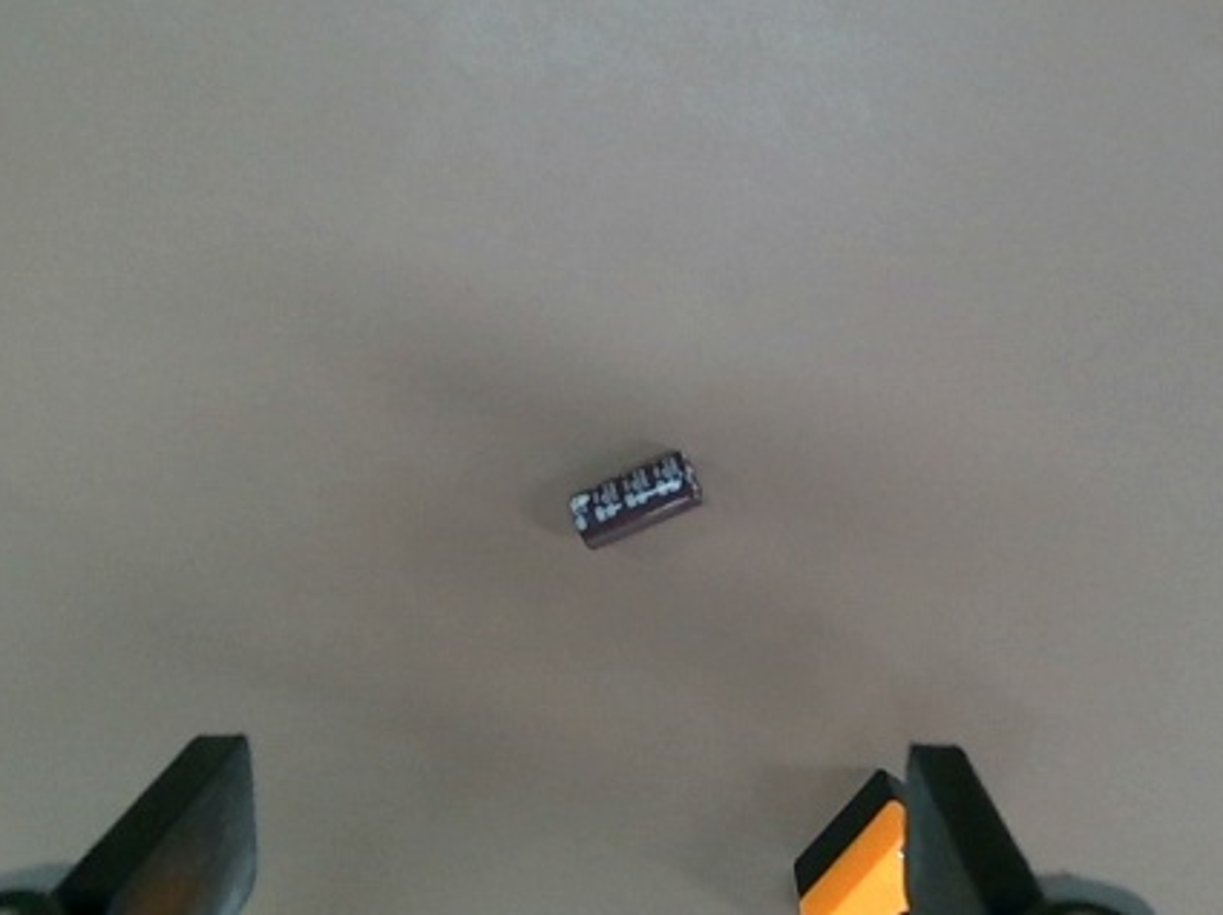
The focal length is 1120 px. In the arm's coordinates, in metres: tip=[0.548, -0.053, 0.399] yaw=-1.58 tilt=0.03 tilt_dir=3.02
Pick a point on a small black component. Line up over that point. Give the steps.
Small black component: pixel (660, 490)
Going straight down, the gripper lands at: (636, 369)
Error right in the picture ≈ 0.011 m
Error up in the picture ≈ -0.058 m
Picture right, in the arm's axes = (cos(yaw), sin(yaw)) = (cos(-1.58), sin(-1.58)) = (-0.009, -1.000)
Picture up, in the arm's axes = (-sin(yaw), cos(yaw)) = (1.000, -0.009)
Move = error right · picture right + error up · picture up = 0.011 · (-0.009, -1.000) + (-0.058) · (1.000, -0.009) = (-0.058, -0.010) m
New position = tip + move = (0.548, -0.053) + (-0.058, -0.010) = (0.490, -0.063) m
Length of the move = √((-0.058)² + (-0.010)²) = 0.059 m
Lined up before moving (within 0.02 m)? 0.059 ≥ 0.02, so no
